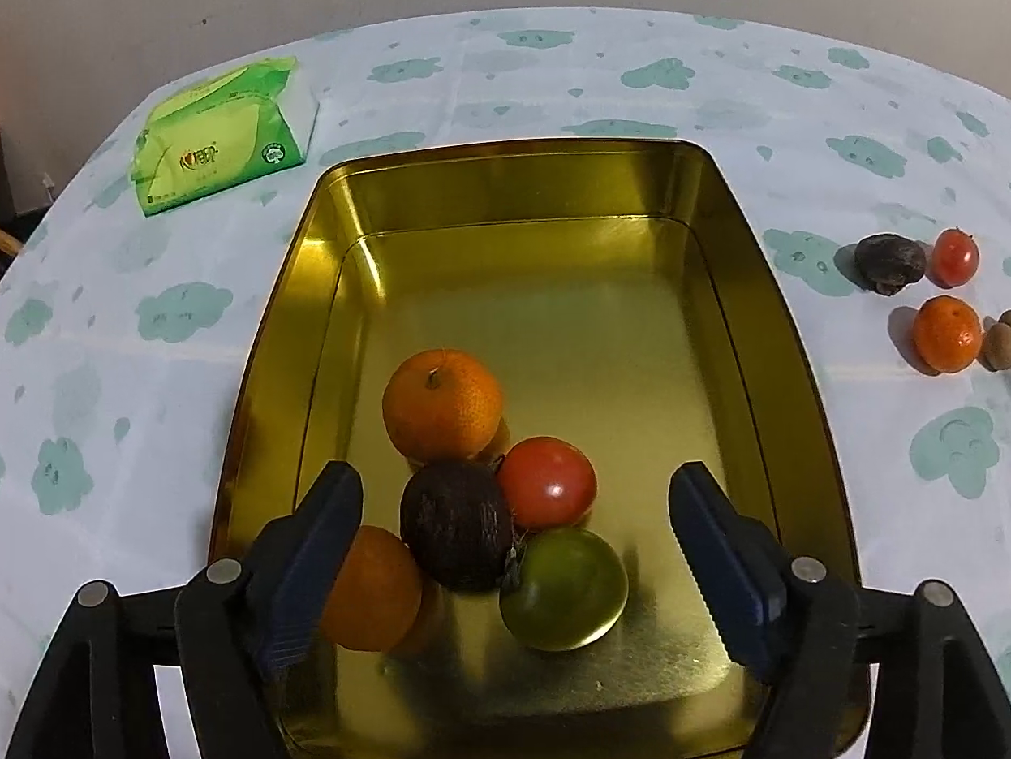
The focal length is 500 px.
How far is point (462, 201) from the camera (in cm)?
23.1
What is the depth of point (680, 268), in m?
0.23
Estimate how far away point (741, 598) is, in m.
0.07
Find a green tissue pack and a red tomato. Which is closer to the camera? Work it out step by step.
Green tissue pack: at (245, 124), depth ≈ 26.0 cm
Red tomato: at (548, 480), depth ≈ 14.4 cm
Comparison: 14.4 < 26.0
Answer: red tomato
